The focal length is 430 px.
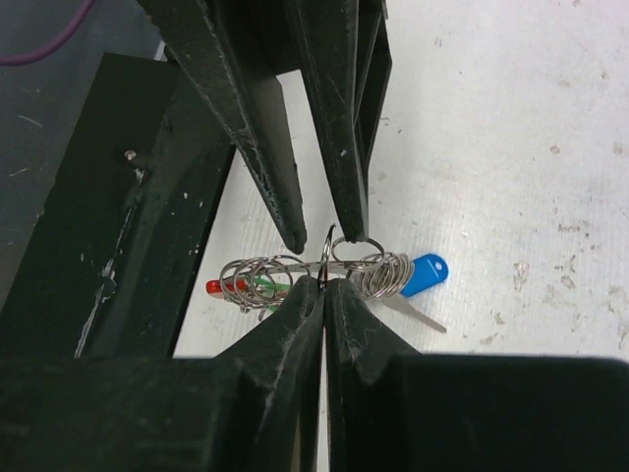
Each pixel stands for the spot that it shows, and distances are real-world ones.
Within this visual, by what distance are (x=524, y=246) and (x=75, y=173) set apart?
348 millimetres

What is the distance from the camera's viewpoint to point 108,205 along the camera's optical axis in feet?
1.105

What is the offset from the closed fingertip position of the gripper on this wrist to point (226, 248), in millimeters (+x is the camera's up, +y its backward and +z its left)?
(9, -170, 68)

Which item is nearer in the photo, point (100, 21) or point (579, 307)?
point (579, 307)

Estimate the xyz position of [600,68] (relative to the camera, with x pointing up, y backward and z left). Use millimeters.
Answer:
(132, -324, -226)

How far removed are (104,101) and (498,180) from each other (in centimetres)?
32.2

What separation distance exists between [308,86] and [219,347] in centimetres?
22.8

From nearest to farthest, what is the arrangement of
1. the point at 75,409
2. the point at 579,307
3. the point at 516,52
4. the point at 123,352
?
the point at 75,409, the point at 579,307, the point at 123,352, the point at 516,52

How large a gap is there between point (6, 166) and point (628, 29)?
1.694 feet

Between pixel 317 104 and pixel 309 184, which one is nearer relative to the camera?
pixel 317 104

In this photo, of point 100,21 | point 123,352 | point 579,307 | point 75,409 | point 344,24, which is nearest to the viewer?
point 75,409

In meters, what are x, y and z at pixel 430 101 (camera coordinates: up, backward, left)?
(0.106, -0.332, -0.092)

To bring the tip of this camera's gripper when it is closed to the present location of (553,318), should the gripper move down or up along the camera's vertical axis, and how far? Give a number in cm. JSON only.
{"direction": "down", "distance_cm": 3.8}

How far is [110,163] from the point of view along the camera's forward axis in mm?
345

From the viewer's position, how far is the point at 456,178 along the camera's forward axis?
1.031ft

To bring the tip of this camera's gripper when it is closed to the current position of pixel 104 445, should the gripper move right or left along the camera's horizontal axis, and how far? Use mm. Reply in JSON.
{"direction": "left", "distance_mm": 18}

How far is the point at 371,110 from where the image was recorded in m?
0.162

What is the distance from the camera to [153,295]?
31.7 centimetres

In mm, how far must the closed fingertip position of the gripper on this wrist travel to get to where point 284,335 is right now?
59

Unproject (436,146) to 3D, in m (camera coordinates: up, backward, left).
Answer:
(0.069, -0.322, -0.094)

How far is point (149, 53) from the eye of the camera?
368 mm

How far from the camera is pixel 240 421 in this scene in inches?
1.81

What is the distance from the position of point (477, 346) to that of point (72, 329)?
288 millimetres

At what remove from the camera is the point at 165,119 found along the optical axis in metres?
0.348

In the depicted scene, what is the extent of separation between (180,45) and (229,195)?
0.697 ft

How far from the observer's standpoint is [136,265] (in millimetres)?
323
